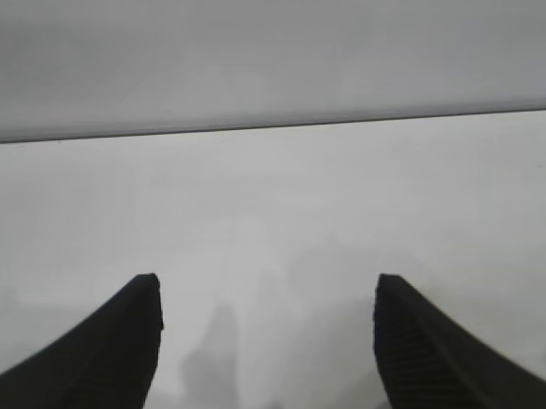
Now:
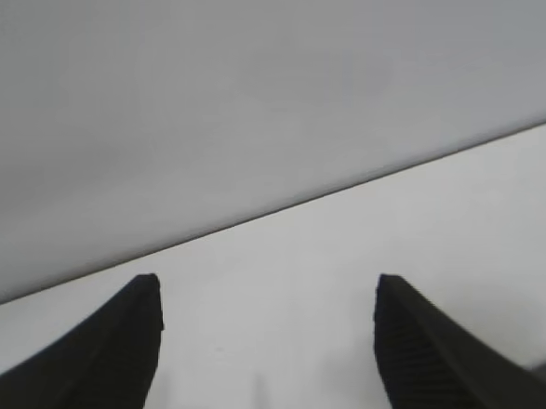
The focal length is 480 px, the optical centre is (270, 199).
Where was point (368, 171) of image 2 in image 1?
[369, 116]
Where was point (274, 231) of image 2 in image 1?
[242, 158]
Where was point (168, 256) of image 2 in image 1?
[95, 152]
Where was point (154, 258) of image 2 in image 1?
[74, 151]
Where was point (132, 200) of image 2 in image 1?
[59, 58]
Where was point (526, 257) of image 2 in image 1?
[520, 260]
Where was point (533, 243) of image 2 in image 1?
[531, 246]
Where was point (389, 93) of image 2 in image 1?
[436, 17]
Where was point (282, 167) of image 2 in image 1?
[273, 77]
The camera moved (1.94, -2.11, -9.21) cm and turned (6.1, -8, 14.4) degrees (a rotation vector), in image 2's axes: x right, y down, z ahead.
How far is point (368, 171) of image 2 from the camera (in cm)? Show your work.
Same point in image 1: (369, 116)
Lens distortion: small
Corrected for the turn = (369, 116) rotated by (-6.1, 8, -14.4) degrees = (420, 135)
Parallax in x = 420 - 368 = 52 px
Pixels from centre = 420 - 270 = 150 px
Depth = (focal length * move right - pixels from centre * move ahead) / parallax = (480 * 1.94 - 150 * (-9.21)) / 52 = (931.2 - (-1381.5)) / 52 = 2312.7 / 52 = 44.5 cm
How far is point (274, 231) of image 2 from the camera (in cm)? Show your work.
Same point in image 1: (242, 158)
Lens distortion: small
Corrected for the turn = (242, 158) rotated by (-6.1, 8, -14.4) degrees = (306, 209)
Parallax in x = 306 - 274 = 32 px
Pixels from centre = 306 - 270 = 36 px
Depth = (focal length * move right - pixels from centre * move ahead) / parallax = (480 * 1.94 - 36 * (-9.21)) / 32 = (931.2 - (-331.56)) / 32 = 1262.76 / 32 = 39.5 cm
